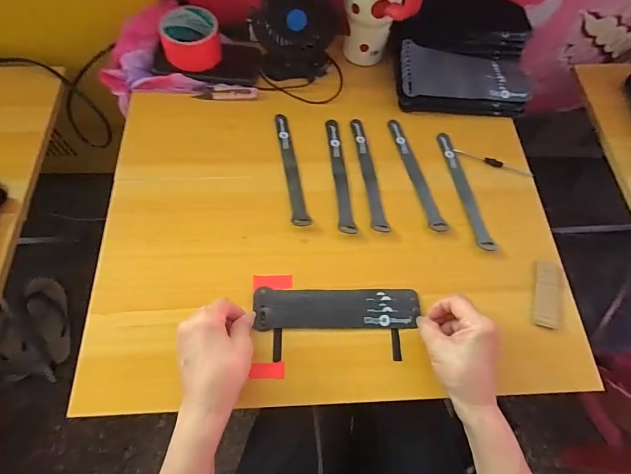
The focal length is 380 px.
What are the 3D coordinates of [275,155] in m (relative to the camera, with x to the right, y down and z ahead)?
(-0.058, -0.119, 0.561)

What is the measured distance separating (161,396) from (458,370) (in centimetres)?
32.8

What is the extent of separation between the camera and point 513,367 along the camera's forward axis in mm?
441

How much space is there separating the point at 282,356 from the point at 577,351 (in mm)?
350

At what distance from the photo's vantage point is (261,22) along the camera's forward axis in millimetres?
583

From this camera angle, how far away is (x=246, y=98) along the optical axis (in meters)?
0.599

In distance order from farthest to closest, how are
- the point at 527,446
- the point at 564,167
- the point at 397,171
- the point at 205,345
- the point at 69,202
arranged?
the point at 564,167
the point at 69,202
the point at 527,446
the point at 397,171
the point at 205,345

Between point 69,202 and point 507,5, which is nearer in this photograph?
point 507,5

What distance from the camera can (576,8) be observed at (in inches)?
25.68

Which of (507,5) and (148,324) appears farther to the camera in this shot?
(507,5)

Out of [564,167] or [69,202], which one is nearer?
[69,202]

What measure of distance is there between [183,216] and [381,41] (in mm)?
414

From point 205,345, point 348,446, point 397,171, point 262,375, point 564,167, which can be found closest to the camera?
point 205,345

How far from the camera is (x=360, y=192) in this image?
536 mm

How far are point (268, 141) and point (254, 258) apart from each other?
7.32 inches

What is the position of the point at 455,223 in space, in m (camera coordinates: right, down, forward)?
(0.193, -0.019, 0.527)

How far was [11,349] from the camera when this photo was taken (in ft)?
3.140

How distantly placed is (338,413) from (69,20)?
3.623 feet

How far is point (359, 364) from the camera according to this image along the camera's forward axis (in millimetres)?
450

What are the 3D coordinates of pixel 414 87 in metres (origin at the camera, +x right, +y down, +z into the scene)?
(0.149, -0.225, 0.576)

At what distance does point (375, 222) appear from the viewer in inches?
20.39

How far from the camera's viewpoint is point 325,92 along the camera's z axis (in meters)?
0.614

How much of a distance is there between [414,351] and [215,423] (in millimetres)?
230
